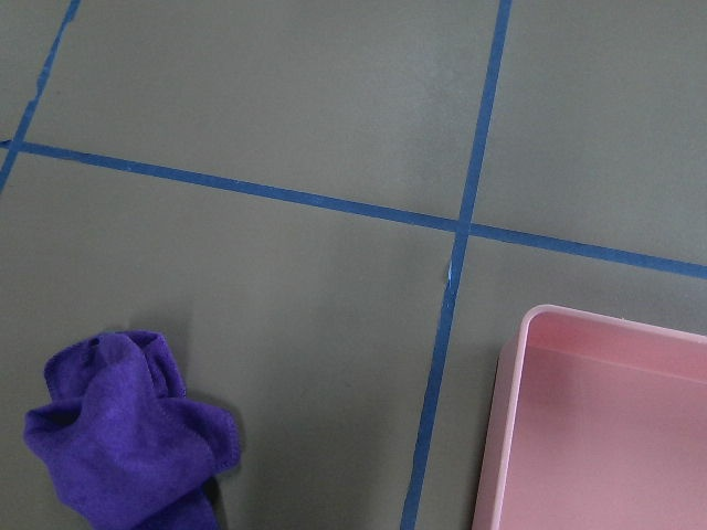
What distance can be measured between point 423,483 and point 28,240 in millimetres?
375

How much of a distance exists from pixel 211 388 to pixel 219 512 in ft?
0.29

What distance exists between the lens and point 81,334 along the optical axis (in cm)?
40.8

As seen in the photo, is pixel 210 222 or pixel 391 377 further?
pixel 210 222

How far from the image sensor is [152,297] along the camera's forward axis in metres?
0.41

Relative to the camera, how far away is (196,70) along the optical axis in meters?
0.46

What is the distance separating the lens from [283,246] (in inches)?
16.20

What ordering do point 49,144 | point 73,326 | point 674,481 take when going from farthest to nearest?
1. point 49,144
2. point 73,326
3. point 674,481

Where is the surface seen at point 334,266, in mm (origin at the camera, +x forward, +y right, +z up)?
(404, -16, -3)

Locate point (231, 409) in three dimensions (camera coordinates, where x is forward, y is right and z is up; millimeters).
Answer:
(384, -93, -110)

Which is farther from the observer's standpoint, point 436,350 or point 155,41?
point 155,41

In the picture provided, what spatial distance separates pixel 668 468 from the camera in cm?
34.8

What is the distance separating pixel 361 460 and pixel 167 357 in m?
0.16

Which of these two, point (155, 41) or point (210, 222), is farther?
point (155, 41)

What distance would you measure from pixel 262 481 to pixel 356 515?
0.07m

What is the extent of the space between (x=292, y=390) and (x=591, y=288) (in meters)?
0.24

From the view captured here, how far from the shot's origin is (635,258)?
1.272 feet

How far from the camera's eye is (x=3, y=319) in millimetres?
415

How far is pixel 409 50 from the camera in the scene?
44.6cm

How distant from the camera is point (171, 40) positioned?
1.534ft

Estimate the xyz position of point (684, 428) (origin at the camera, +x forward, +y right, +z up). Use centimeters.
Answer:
(35.4, 22.9, -11.5)

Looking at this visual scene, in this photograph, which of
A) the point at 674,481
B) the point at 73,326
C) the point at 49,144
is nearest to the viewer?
the point at 674,481

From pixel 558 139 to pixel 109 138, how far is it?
382mm
